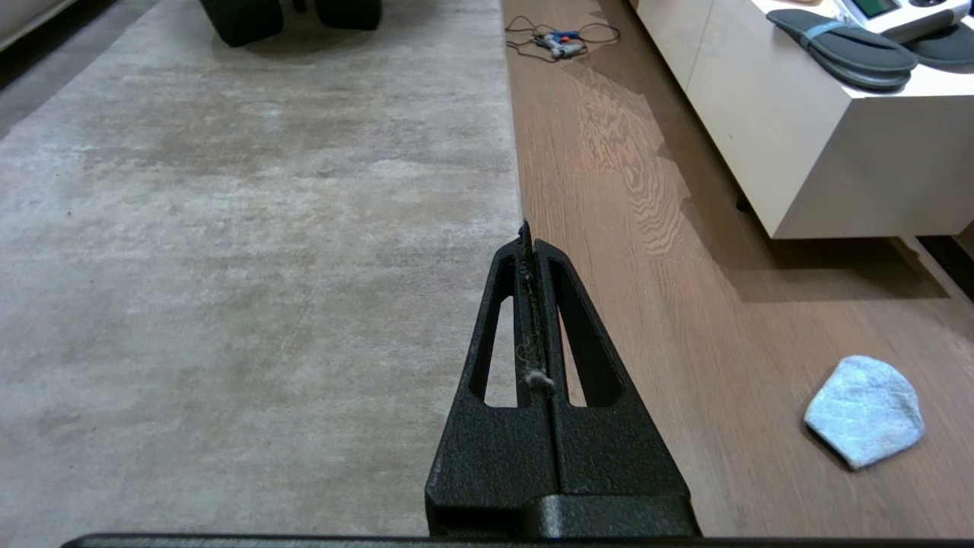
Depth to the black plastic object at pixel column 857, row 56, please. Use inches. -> 29.3 inches
